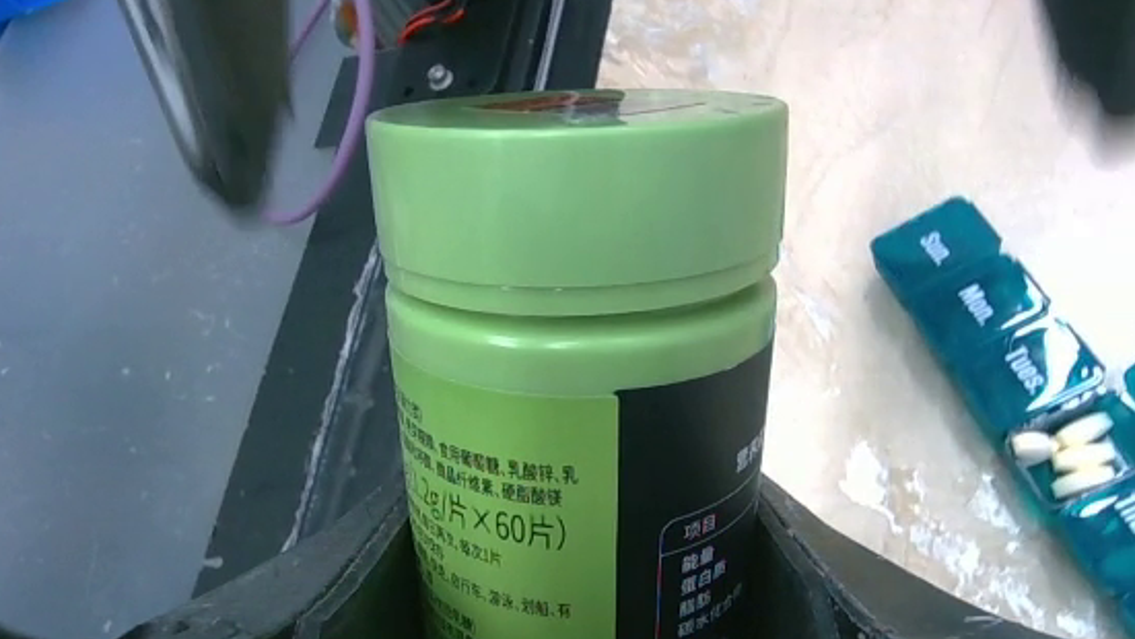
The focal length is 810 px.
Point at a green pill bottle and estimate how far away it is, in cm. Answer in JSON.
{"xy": [581, 240], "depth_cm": 7.7}
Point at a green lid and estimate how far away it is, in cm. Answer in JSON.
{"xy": [553, 203], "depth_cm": 7.6}
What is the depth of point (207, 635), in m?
0.071
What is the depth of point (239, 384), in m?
0.411
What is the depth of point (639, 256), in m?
0.079
